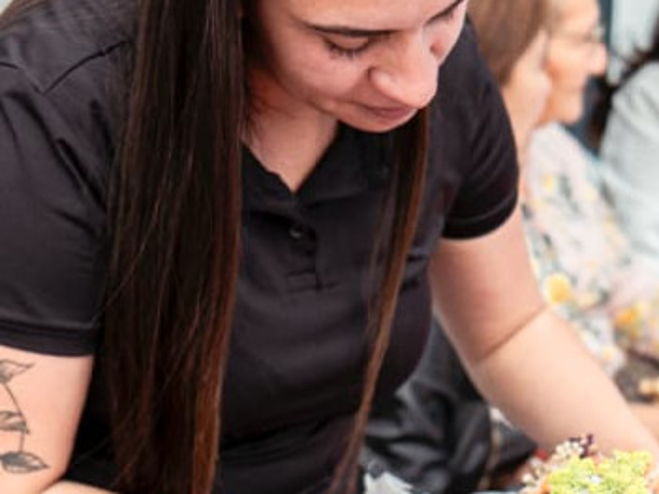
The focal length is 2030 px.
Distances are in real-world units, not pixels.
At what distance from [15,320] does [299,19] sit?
30 centimetres

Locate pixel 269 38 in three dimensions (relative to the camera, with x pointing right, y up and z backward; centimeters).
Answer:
(-4, 15, -148)

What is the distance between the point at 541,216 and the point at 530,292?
1004 millimetres

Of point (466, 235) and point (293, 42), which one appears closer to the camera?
point (293, 42)

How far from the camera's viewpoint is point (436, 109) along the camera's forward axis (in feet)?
5.72

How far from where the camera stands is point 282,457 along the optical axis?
5.68 ft

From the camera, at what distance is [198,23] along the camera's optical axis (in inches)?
56.7

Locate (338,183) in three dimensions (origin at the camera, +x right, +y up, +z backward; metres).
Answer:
(0.01, 0.05, -1.66)

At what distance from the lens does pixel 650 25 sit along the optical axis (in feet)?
15.6

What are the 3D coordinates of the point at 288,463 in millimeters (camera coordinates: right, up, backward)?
(-35, -183, -1733)

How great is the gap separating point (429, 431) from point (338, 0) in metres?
1.20

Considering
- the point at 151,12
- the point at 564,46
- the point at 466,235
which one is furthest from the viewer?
the point at 564,46

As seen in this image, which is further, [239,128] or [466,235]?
[466,235]

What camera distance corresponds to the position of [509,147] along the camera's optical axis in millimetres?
1856

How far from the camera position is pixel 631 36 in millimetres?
3946

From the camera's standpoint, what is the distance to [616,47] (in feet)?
15.4

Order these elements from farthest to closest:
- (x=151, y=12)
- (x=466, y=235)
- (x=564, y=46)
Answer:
(x=564, y=46), (x=466, y=235), (x=151, y=12)

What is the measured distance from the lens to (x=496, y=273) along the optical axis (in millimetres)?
1904

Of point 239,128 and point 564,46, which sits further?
point 564,46

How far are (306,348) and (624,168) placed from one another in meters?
1.86

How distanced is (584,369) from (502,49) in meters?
0.85

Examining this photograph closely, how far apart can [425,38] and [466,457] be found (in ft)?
4.12

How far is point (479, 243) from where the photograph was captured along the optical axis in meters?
1.88
